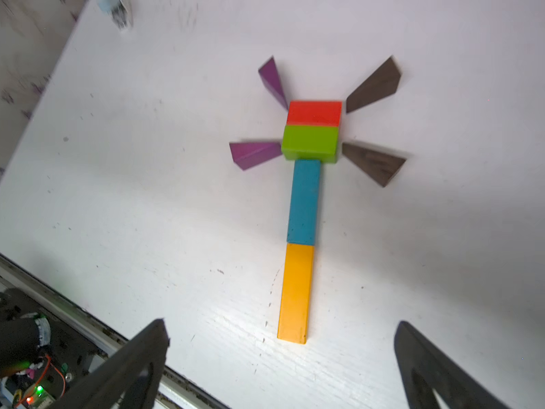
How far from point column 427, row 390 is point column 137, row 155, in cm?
40 cm
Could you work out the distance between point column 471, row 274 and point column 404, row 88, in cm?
20 cm
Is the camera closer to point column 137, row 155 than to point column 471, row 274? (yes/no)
no
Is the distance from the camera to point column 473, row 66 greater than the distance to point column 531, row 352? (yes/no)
yes
